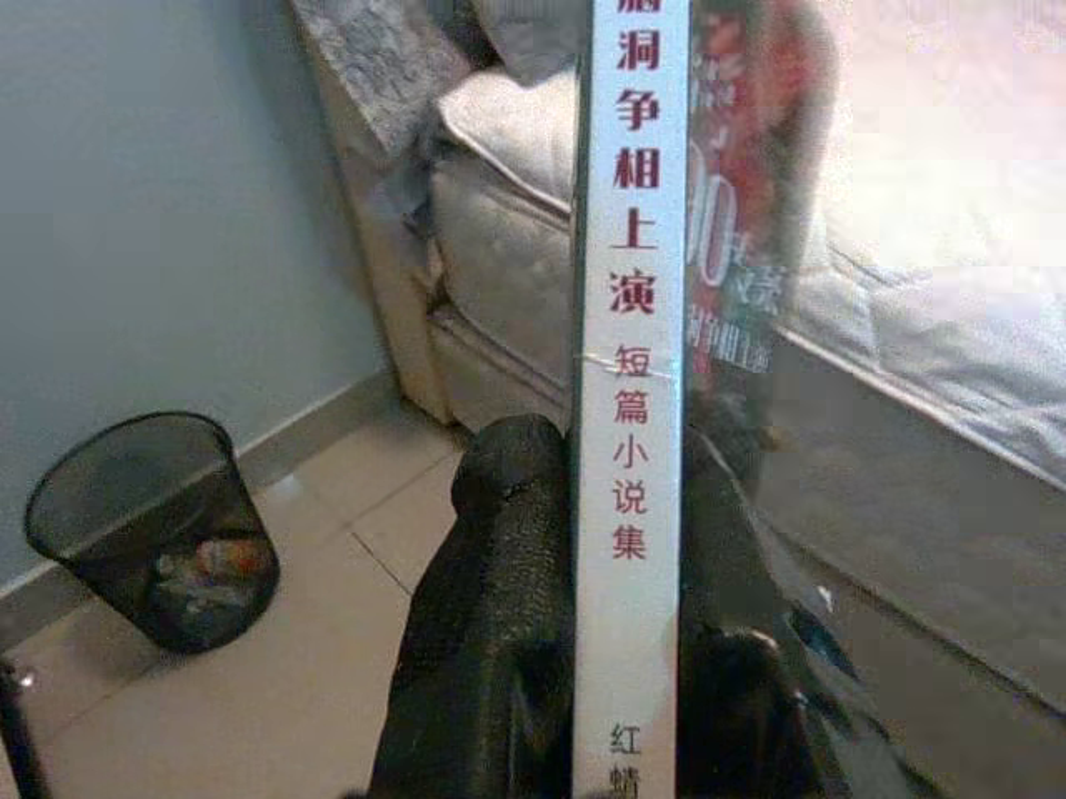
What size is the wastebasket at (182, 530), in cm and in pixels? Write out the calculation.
Actual size ≈ 33.3 cm
Endpoints: (76, 448), (270, 597)
Size in the image = √((270 - 76)² + (597 - 448)²) = 245 px
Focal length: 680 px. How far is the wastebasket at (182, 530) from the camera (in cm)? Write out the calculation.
Depth = focal length · actual size / size in the image = 680 · 33.3 / 245 = 92.4 cm
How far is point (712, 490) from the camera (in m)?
0.074
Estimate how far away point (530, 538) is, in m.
0.067
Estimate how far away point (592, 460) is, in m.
0.065
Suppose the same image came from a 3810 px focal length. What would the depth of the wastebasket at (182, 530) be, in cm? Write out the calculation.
Depth = focal length · actual size / size in the image = 3810 · 33.3 / 245 = 517.8 cm
